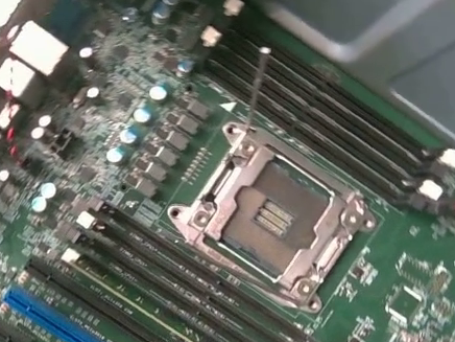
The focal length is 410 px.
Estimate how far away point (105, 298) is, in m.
0.233
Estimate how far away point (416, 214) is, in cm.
23.5
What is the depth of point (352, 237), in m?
0.235
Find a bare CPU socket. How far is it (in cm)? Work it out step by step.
Location: (278, 219)
Opposite edges: (210, 177), (336, 260)
Span in the image = √((336 − 210)² + (260 − 177)²) = 151 px
Physical span ≈ 8.5 cm
Distance = focal length × physical span ÷ span in the image = 410 × 8.5 ÷ 151 = 23.1 cm
